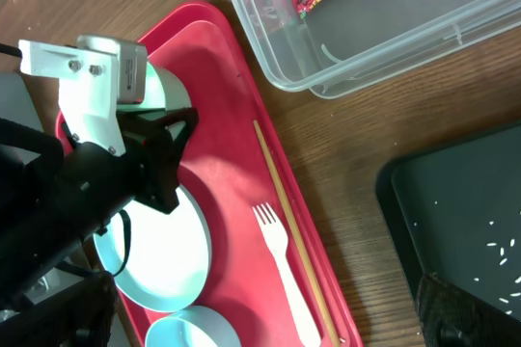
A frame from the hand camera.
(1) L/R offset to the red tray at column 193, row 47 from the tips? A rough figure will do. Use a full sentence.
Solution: The sideways correction needed to align the end effector with the red tray is 8 cm to the left.
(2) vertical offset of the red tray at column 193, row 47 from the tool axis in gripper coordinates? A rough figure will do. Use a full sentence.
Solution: The up/down offset of the red tray at column 193, row 47 from the tool axis, in the end effector's frame, is 5 cm up.
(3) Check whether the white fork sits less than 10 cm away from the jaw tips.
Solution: nope
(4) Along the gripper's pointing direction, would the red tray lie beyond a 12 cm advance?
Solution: yep
